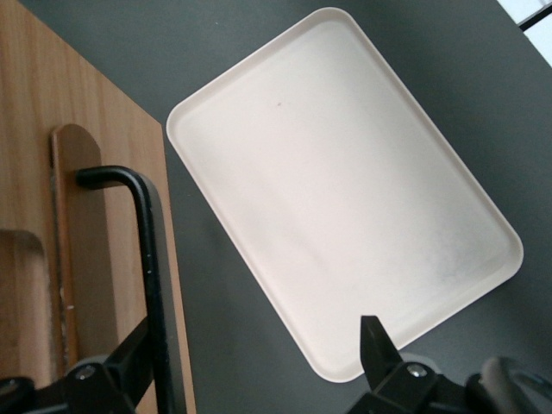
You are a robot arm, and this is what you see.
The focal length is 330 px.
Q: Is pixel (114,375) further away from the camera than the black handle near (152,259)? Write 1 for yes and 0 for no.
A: 0
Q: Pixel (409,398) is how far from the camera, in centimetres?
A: About 8.4 centimetres
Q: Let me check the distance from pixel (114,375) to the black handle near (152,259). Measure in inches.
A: About 1.6 inches
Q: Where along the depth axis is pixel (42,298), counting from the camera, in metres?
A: About 0.131 metres
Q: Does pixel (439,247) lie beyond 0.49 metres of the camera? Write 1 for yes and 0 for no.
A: 0
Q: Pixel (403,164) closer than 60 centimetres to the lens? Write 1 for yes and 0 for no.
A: 1
